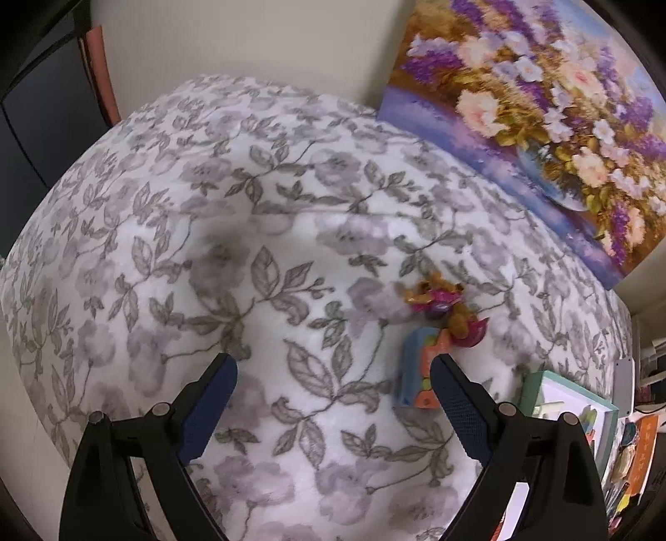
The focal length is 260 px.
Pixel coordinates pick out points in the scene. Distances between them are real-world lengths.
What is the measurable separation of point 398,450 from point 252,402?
12.8 cm

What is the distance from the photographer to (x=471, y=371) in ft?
0.694

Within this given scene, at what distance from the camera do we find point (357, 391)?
0.196 meters

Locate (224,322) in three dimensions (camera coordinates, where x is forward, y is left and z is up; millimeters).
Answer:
(204, 93, -32)

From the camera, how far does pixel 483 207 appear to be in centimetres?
30.4

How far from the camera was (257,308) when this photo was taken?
21.4 centimetres

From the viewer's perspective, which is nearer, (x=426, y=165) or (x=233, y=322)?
(x=233, y=322)

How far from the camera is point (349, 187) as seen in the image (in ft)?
0.927

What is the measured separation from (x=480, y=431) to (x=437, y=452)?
162mm

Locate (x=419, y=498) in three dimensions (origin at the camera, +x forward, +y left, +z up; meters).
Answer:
(0.159, -0.078, -0.190)

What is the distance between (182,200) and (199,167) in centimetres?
5.9

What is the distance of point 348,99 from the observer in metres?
0.386

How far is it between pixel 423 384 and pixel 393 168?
10.46 inches

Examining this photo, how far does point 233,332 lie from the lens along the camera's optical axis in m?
0.203

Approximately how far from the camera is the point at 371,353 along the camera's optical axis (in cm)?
21.0

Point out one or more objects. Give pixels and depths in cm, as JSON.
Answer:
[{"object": "figurine", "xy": [441, 310], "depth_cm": 20.9}, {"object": "block", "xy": [418, 371], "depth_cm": 19.1}]

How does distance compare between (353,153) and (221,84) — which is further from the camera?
(221,84)
